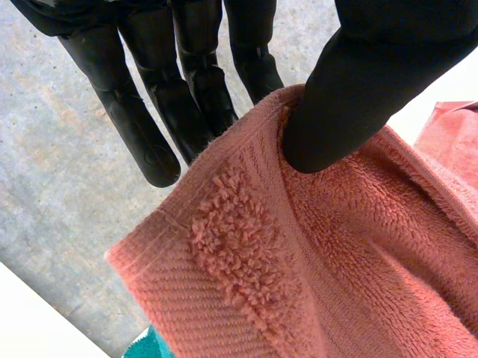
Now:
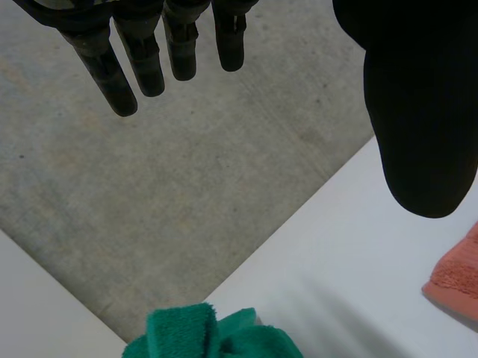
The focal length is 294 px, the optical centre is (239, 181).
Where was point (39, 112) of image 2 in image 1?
[12, 102]
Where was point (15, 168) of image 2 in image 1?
out of view
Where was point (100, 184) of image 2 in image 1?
[76, 182]
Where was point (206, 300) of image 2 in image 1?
hidden
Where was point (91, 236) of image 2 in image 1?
[63, 235]
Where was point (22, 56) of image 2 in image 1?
out of view
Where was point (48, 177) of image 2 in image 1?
[19, 172]
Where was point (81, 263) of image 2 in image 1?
[51, 263]
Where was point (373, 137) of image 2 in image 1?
hidden
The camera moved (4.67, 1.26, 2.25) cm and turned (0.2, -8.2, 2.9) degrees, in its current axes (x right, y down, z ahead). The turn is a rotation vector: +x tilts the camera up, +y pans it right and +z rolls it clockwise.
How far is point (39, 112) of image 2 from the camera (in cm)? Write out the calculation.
Match in image 1: (12, 102)
Lens distortion: small
Corrected for the turn = (12, 102) rotated by (-0.2, 8.2, -2.9) degrees = (70, 120)
Shift in x = 70 - 39 = 31 px
Pixels from centre = 70 - 239 = -169 px
Depth = (focal length * move right - pixels from centre * move ahead) / shift = (294 * 4.67 - (-169) * 2.25) / 31 = (1372.98 - (-380.25)) / 31 = 1753.23 / 31 = 56.6 cm
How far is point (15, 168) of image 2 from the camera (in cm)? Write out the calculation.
Match in image 1: out of view, so can't triangulate
Estimated depth: about 56.7 cm
